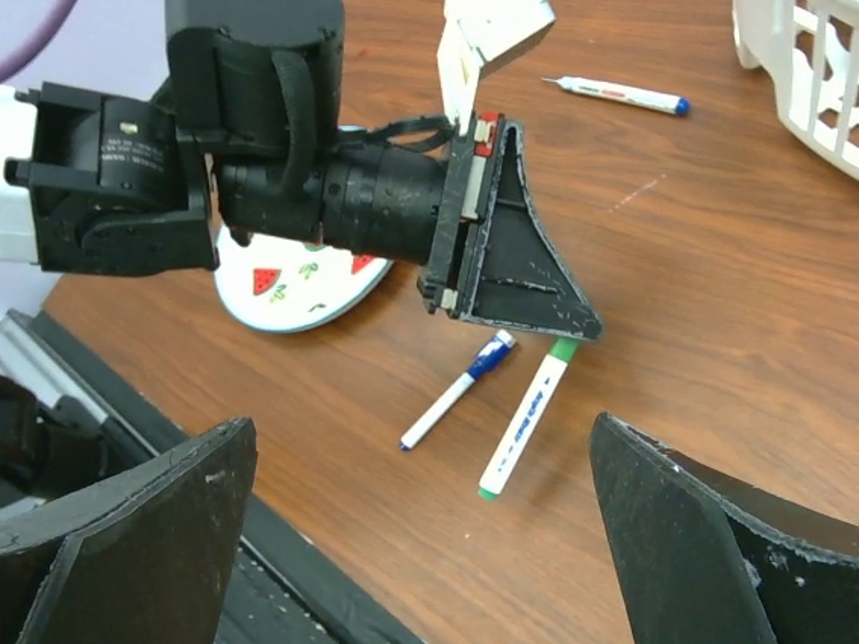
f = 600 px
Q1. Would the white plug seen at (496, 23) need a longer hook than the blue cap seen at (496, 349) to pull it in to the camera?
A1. No

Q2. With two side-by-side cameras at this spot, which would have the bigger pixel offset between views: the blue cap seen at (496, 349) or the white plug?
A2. The white plug

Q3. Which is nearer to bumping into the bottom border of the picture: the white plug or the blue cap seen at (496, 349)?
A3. The blue cap

